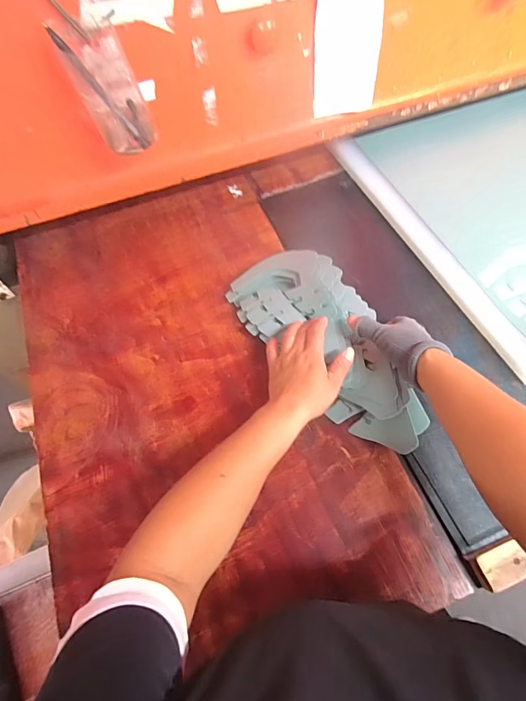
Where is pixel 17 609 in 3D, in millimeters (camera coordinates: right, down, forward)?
(-381, 403, 583)

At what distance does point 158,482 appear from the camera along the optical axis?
45.7 cm

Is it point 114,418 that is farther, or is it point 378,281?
point 378,281

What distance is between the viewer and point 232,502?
1.175ft

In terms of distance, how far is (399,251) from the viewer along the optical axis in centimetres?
56.4

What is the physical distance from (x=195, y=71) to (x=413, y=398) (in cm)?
49.4

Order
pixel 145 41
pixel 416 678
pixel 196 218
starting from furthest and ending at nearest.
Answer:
1. pixel 196 218
2. pixel 145 41
3. pixel 416 678

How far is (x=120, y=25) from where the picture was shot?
0.413m

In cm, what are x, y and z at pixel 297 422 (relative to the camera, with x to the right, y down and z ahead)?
(3.7, 7.7, 40.4)

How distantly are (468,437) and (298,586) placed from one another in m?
0.236

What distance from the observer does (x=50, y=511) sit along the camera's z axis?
440mm

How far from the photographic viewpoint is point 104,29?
1.335 ft

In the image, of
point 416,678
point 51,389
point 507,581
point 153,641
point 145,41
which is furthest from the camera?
point 51,389

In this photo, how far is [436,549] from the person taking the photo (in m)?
0.409

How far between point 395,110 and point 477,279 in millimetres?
311

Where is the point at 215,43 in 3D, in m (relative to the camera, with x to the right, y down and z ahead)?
(-0.058, -0.375, 0.459)

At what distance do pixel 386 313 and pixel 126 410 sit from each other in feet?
1.238

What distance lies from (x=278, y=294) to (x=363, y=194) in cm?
24.4

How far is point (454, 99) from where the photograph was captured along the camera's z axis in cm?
62.4

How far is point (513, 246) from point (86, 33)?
23.64 inches

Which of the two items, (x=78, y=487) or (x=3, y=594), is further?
(x=3, y=594)

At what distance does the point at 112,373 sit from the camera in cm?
51.7

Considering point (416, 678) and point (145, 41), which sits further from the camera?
point (145, 41)
